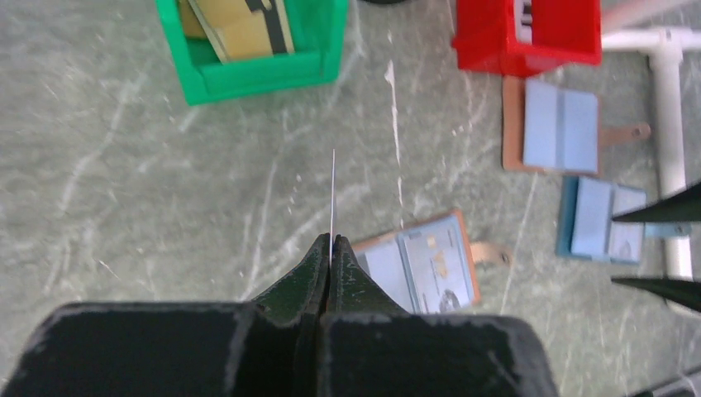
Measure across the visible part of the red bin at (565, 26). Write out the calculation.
True size ~ 13.8 cm
Opposite edges: (454, 38), (600, 38)
Size in the image = 600 - 454 = 146 px
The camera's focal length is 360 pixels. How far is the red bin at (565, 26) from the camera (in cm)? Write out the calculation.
Depth = focal length * true size / size in the image = 360 * 13.8 / 146 = 34.0 cm
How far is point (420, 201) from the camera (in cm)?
36.2
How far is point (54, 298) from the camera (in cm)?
25.4
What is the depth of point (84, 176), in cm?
26.0
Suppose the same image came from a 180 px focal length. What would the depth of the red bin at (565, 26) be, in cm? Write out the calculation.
Depth = focal length * true size / size in the image = 180 * 13.8 / 146 = 17.0 cm
